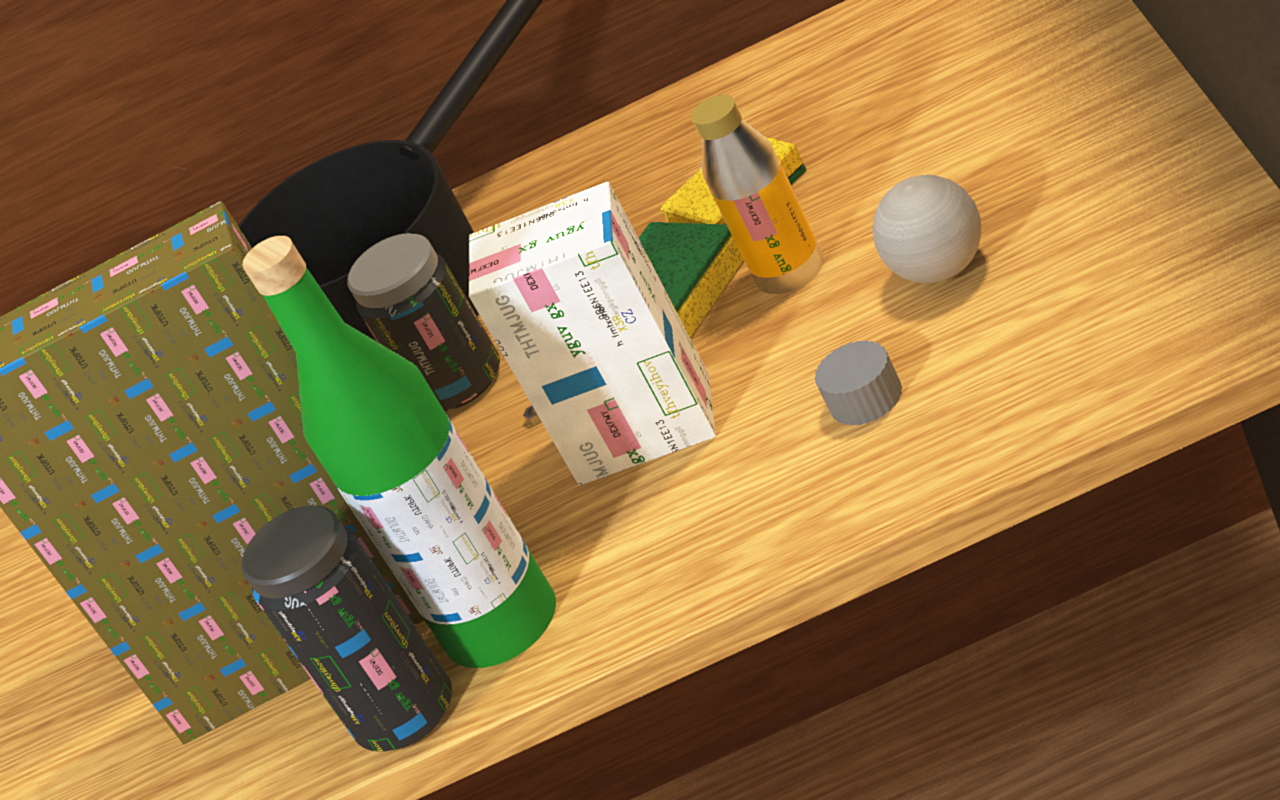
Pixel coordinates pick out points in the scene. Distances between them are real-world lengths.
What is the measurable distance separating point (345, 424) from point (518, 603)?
0.171m

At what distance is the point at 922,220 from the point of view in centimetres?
162.7

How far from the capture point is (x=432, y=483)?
4.892 feet

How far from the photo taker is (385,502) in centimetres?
149.0

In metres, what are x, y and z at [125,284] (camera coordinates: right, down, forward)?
(-0.291, -0.065, 1.476)

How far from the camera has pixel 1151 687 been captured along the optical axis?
2.382m

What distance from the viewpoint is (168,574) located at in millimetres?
1564

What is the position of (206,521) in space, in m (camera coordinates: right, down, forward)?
(-0.257, 0.072, 1.550)

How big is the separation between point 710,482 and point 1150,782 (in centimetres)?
84.5

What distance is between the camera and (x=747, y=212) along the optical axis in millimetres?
1691

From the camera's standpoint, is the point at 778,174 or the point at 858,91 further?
the point at 858,91

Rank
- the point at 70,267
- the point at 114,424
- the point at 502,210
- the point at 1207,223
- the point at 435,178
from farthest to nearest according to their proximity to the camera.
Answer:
the point at 70,267
the point at 502,210
the point at 435,178
the point at 1207,223
the point at 114,424

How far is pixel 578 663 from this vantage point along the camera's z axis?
60.73 inches

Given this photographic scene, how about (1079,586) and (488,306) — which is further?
(1079,586)

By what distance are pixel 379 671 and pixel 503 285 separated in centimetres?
24.3

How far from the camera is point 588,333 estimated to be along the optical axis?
159.3cm

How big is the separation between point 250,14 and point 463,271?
1.033ft
